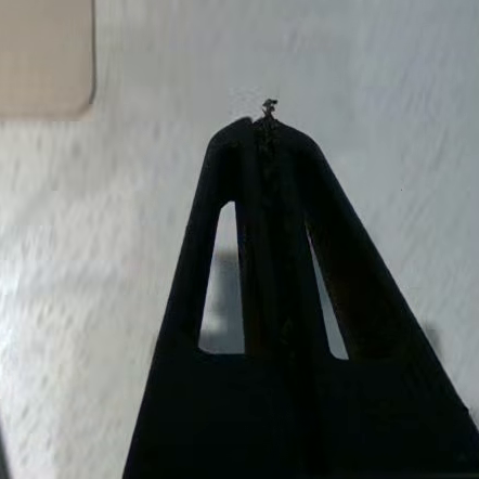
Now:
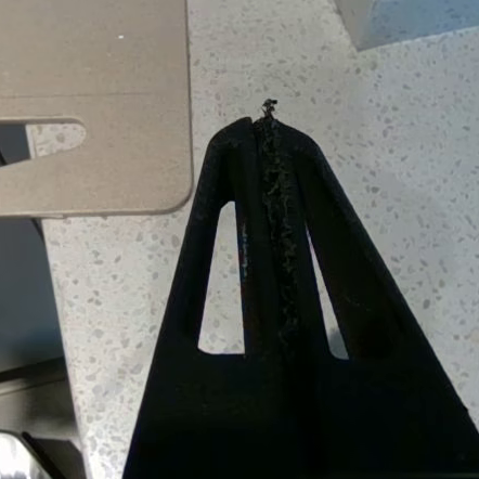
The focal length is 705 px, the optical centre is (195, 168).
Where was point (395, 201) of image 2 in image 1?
[294, 113]
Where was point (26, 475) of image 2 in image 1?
out of view
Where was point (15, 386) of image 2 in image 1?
out of view
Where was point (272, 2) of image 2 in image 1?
out of view
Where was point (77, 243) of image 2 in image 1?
out of view
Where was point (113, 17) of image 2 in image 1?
out of view
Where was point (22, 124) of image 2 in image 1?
out of view
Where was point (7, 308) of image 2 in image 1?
out of view
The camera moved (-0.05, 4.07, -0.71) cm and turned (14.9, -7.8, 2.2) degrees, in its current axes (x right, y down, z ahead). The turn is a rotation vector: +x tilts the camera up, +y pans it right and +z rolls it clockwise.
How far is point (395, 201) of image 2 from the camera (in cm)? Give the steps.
Same point in image 1: (294, 113)
Lens distortion: small
Without the rotation = (294, 113) rotated by (-14.9, 7.8, -2.2) degrees = (398, 293)
Shift in y = 293 - 201 = 92 px
Pixels from centre = 293 - 168 = 125 px
Depth = (focal length × move down - pixels from centre × move ahead) / shift = (705 × 4.07 - 125 × (-0.71)) / 92 = (2869.35 - (-88.75)) / 92 = 2958.1 / 92 = 32.2 cm
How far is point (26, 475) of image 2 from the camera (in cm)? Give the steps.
Same point in image 1: out of view, so can't triangulate
Estimated depth ≈ 80.6 cm
